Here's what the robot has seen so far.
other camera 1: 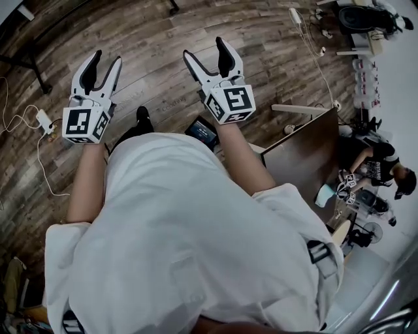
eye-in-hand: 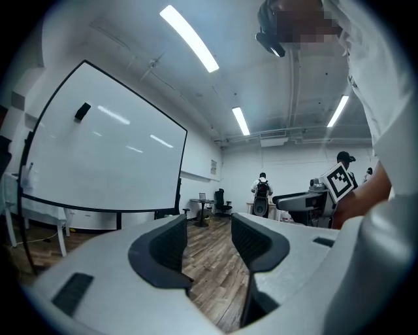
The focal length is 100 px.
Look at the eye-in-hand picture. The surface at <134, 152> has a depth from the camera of 0.63 m.
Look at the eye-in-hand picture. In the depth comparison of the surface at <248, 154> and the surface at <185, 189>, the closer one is the surface at <185, 189>.
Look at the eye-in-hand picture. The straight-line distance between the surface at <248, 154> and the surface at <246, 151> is 0.19 m.
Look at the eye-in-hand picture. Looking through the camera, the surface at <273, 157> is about 3.71 m away.
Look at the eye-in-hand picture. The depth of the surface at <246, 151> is 4.35 m.
